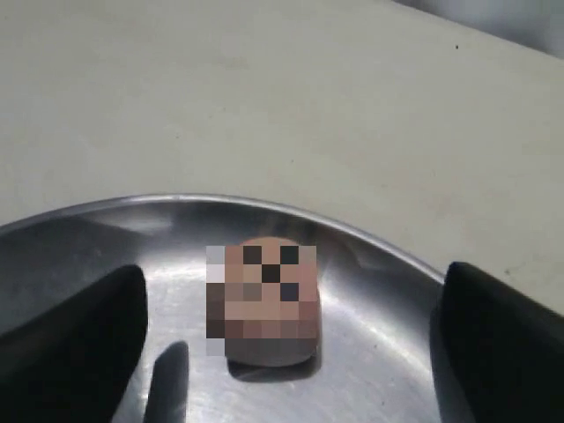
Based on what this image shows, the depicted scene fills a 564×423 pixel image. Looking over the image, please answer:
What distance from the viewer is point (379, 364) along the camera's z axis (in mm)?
133

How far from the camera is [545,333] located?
80 mm

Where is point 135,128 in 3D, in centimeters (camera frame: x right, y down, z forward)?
(-6.8, -3.1, 20.4)

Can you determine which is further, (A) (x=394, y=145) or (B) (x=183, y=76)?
(B) (x=183, y=76)

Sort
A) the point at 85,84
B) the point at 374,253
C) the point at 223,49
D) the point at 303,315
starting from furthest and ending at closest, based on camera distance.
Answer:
1. the point at 223,49
2. the point at 85,84
3. the point at 374,253
4. the point at 303,315

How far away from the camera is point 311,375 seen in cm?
13.1

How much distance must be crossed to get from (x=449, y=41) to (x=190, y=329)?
225 millimetres

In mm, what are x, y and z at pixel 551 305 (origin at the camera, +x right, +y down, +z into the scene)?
(93, 38, 151)

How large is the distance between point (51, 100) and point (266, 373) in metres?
0.17

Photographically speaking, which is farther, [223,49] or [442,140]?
[223,49]

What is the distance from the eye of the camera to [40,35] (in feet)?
0.85

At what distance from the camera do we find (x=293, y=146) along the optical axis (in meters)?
0.20

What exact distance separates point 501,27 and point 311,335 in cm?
23.7

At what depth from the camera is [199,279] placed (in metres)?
0.15

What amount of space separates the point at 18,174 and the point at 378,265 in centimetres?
15.1

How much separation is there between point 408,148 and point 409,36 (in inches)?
3.99

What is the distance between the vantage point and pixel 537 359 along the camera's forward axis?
0.232 feet

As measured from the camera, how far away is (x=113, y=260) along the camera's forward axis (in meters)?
0.15

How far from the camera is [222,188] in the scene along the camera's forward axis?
0.18 meters

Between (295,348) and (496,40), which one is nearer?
(295,348)

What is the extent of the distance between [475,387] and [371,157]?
120 mm

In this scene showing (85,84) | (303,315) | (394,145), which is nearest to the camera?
(303,315)

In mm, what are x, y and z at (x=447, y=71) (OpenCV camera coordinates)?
(92, -68, 243)
